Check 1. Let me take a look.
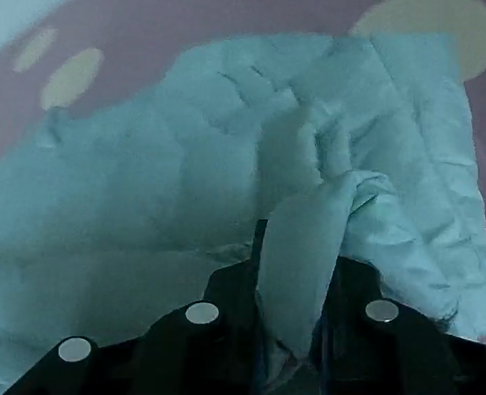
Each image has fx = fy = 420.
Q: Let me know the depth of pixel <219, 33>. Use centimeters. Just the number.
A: 35.3
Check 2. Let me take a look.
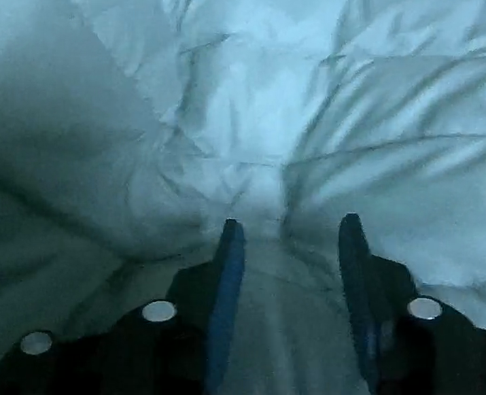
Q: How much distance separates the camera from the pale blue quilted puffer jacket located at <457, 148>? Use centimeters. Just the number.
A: 14.2
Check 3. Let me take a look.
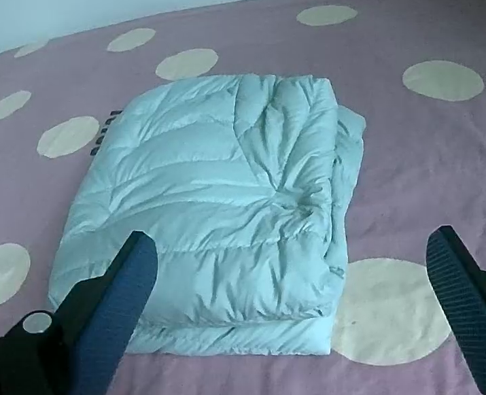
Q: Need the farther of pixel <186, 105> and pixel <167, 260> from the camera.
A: pixel <186, 105>
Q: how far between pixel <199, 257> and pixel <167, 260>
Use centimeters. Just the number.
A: 2.2
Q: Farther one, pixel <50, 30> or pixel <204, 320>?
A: pixel <50, 30>
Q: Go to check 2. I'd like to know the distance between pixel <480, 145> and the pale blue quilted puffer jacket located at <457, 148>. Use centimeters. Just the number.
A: 1.0
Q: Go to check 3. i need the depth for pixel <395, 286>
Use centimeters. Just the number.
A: 29.6
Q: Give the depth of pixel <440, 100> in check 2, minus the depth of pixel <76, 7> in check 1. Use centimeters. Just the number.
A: -46.9
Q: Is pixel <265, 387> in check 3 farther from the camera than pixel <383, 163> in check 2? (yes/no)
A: Yes
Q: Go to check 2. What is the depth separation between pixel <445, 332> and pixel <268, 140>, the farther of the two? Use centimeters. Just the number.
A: 10.4
